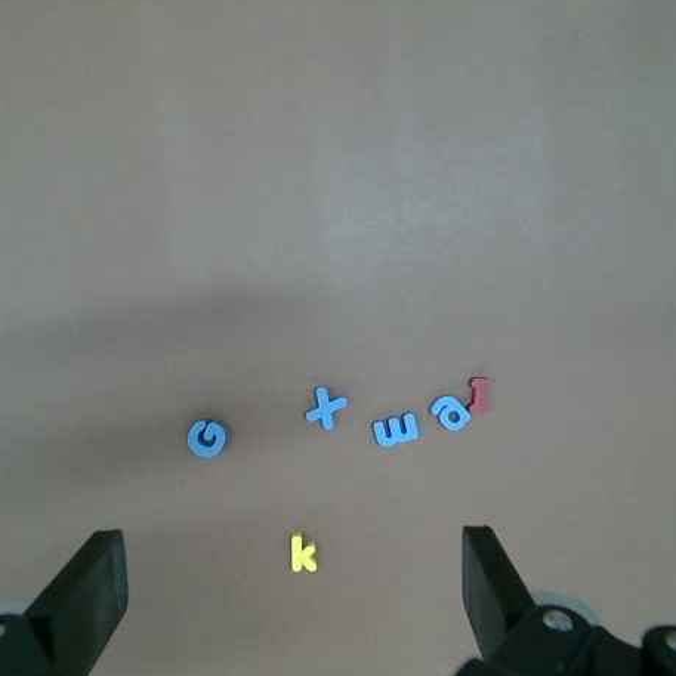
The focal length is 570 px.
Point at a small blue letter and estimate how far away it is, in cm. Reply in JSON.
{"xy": [206, 435], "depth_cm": 49.6}
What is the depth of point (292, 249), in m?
0.490
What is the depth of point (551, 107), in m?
0.491
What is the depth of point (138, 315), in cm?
48.7
